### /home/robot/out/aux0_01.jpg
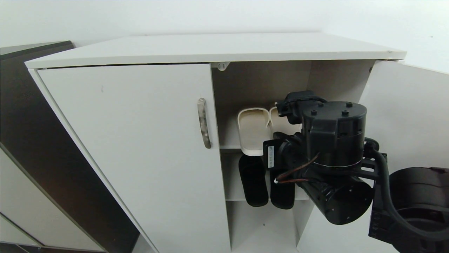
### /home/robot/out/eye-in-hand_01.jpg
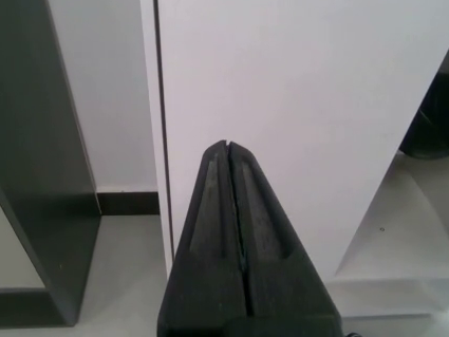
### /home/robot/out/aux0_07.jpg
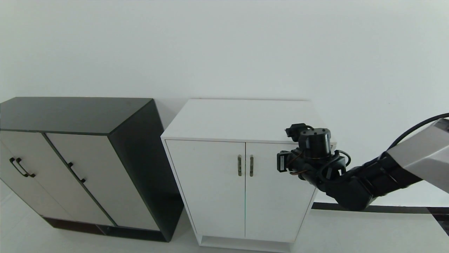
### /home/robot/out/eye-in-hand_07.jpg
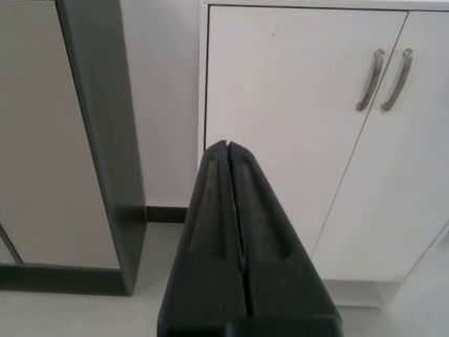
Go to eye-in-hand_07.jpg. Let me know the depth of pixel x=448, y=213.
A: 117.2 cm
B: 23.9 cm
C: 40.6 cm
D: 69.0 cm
D
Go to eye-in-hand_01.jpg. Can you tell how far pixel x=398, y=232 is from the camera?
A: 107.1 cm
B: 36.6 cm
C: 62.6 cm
C
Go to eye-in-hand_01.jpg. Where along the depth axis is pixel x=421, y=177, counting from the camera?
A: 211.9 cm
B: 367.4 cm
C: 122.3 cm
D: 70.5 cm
D
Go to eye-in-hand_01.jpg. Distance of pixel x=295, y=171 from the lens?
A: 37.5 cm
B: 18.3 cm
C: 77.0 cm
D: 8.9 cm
A
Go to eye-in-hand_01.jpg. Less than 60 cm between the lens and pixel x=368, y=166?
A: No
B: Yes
B
